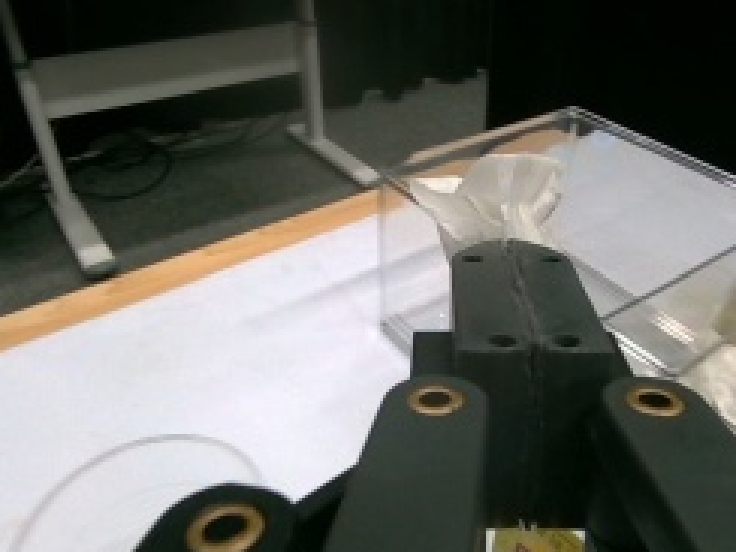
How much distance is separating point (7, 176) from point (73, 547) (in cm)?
190.7

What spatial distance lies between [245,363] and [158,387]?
0.048 metres

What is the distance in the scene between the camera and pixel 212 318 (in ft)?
1.392

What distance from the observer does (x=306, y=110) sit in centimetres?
203.7

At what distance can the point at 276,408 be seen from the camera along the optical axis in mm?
364

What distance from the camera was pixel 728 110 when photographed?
3.352 feet

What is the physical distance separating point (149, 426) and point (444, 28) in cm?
234.3

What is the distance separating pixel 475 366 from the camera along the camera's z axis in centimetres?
8.2

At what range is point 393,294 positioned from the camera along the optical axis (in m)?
0.382

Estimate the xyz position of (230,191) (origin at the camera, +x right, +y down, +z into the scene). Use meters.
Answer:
(-0.377, -0.237, 1.880)

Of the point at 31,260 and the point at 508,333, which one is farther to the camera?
the point at 31,260

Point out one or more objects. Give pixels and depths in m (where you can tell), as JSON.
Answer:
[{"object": "tea bag", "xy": [496, 203]}, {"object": "white table", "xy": [179, 363], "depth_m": 0.393}, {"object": "clear box", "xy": [647, 221]}]

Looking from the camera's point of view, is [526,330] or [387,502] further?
[526,330]

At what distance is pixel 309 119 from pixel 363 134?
21.6cm

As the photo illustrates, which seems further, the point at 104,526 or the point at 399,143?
the point at 399,143

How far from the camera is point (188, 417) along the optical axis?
1.185ft

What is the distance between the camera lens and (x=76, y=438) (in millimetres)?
352

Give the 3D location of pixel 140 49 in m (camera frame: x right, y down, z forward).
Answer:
(-0.583, -0.586, 1.748)
